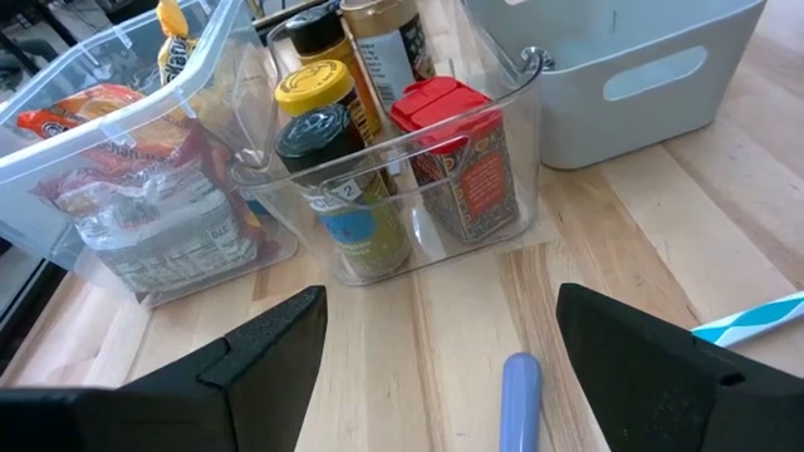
[request] wrist cam: the lavender utensil handle at column 521, row 389 above or below the jaws' center line, how far
[inches]
[reply] 3.1 inches down
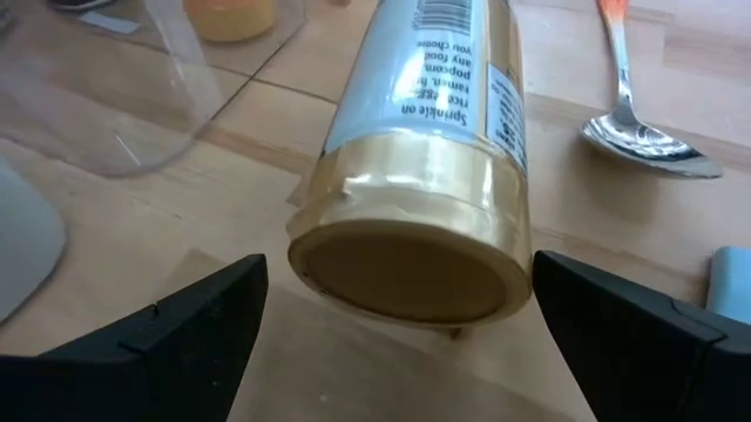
[request] wrist cam: the seasoning jar above or below the jaws' center line, how far
[inches]
[reply] 1.5 inches up
